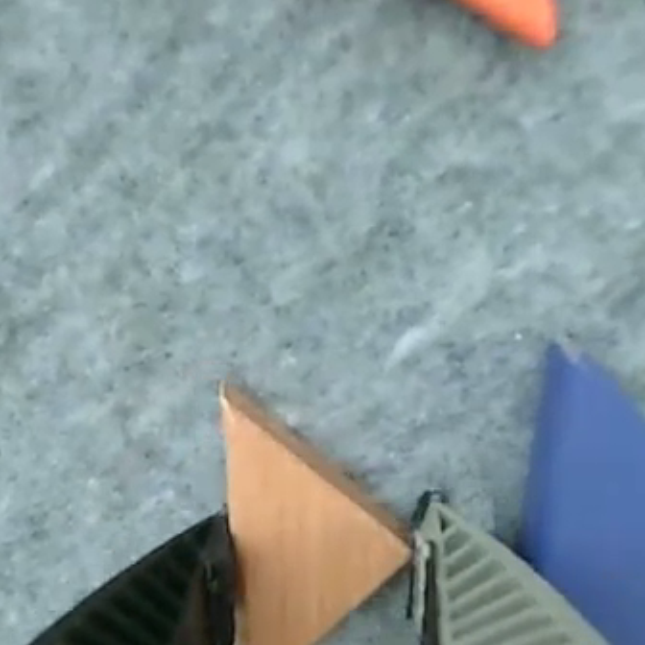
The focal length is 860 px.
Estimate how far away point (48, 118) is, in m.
0.098
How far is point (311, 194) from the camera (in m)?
0.102
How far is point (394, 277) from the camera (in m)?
0.106
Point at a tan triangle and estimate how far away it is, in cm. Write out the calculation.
Pixel: (292, 526)
Opposite edges: (234, 536), (406, 522)
Span in the image = sqrt((406 - 234)^2 + (536 - 522)^2) = 173 px
True span ≈ 2.4 cm
Distance = focal length * true span / span in the image = 860 * 2.4 / 173 = 11.9 cm
